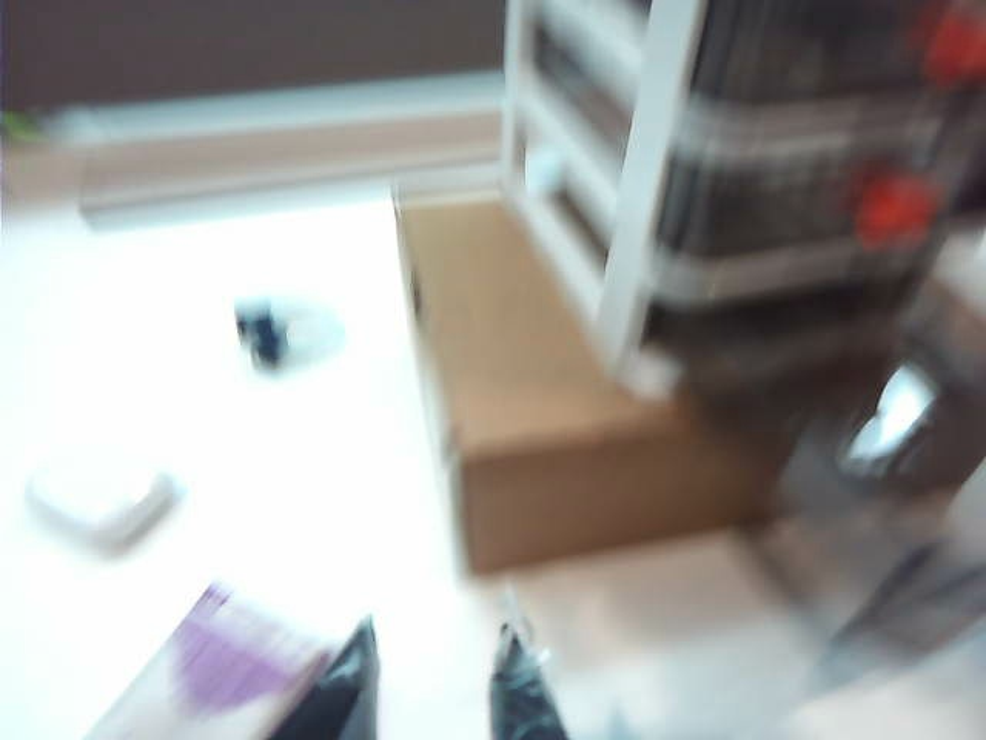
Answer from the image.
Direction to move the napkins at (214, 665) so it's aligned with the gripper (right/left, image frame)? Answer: right
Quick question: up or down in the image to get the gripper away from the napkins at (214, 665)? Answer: up
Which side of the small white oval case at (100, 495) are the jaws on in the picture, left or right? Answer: right
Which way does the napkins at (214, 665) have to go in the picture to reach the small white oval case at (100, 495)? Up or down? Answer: up
